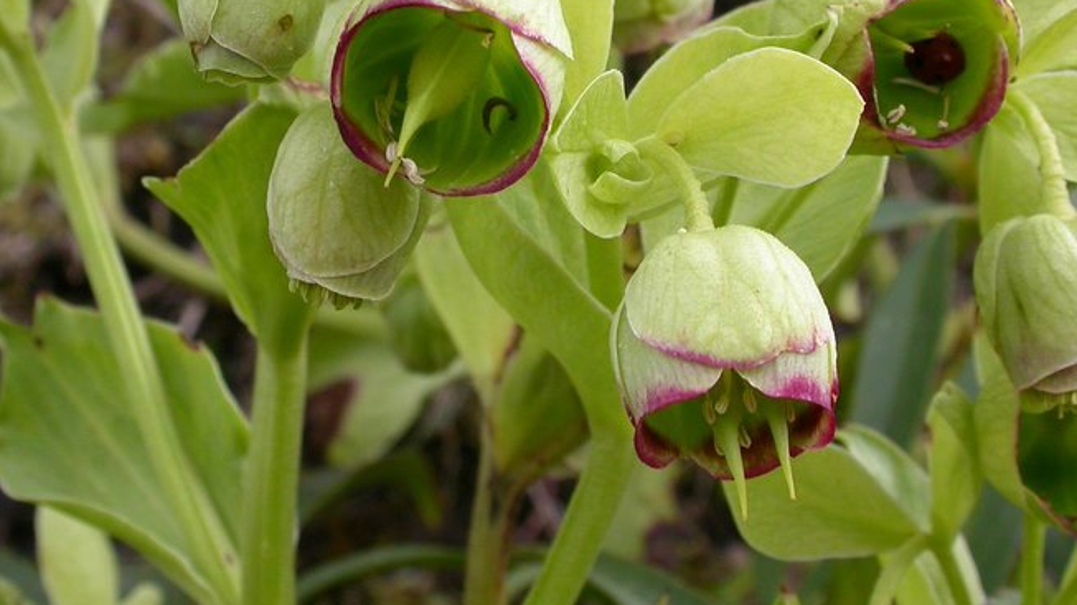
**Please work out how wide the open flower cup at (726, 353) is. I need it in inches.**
0.7 inches, roughly.

